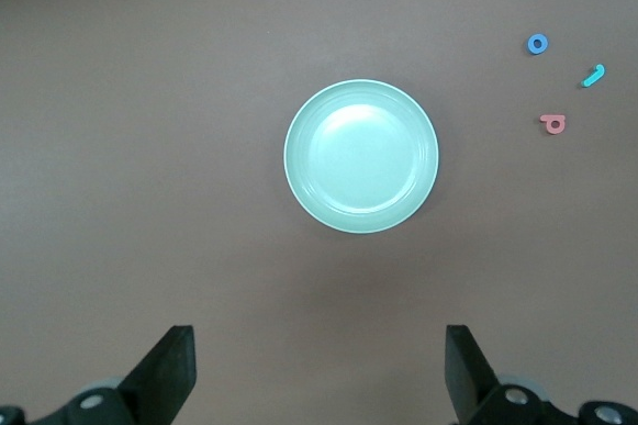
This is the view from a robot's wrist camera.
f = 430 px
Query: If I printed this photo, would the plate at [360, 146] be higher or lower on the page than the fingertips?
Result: higher
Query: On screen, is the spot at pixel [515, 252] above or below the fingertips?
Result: above
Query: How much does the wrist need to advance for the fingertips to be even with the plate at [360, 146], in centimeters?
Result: 40.4 centimeters
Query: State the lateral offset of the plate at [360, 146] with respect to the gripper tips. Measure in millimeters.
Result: 26 millimeters to the right
